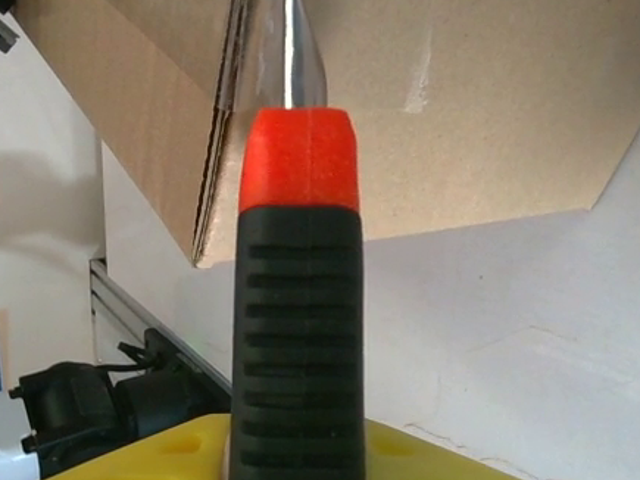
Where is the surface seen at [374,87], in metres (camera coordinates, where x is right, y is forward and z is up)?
(0.011, 0.121, 0.032)

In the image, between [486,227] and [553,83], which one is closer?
[553,83]

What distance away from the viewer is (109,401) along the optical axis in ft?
1.521

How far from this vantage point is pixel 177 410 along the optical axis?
1.615ft

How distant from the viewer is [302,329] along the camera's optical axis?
2.55 inches

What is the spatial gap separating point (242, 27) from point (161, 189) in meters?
0.050

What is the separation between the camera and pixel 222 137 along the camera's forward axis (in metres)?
0.106

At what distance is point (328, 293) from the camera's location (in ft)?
0.217

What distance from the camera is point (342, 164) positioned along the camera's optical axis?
0.070 meters

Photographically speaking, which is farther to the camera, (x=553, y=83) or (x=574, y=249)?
(x=574, y=249)

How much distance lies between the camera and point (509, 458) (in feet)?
0.872

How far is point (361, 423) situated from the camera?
65 mm

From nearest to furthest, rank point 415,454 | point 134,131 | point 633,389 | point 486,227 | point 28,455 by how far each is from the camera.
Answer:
1. point 415,454
2. point 134,131
3. point 633,389
4. point 486,227
5. point 28,455

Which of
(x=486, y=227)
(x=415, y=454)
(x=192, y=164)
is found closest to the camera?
(x=415, y=454)

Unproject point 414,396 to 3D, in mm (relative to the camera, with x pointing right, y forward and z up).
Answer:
(50, 310, -83)

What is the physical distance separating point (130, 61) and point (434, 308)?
202 millimetres

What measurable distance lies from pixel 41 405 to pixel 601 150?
42.3 cm

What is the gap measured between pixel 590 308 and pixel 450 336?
7.3 cm

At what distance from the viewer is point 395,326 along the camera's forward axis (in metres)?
0.316

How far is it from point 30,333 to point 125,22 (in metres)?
0.714

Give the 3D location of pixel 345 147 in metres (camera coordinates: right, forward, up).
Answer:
(0.003, 0.071, 0.011)

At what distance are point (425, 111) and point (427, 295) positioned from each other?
0.565 ft

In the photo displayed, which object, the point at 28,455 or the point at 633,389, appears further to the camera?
the point at 28,455
